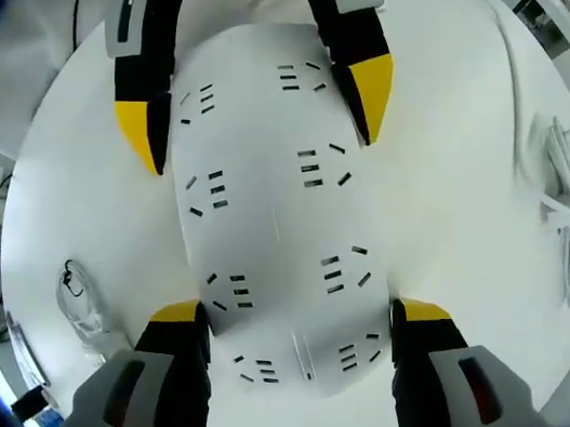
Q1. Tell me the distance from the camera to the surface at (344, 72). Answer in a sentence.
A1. The surface at (344, 72) sits about 3.3 inches away.

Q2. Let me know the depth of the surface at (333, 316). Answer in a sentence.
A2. It's 3.7 inches away.

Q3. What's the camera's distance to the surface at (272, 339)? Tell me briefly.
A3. Looks like 3.7 inches.

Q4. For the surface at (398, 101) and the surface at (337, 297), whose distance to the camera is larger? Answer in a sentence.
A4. It's the surface at (398, 101).

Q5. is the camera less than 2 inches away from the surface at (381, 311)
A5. No

